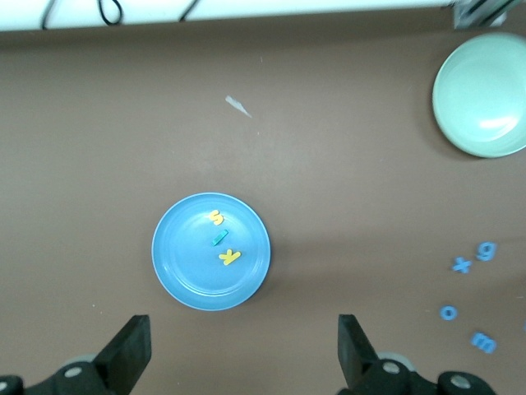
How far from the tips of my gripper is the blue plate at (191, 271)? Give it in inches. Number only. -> 15.9
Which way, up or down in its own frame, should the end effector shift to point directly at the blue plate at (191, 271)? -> down
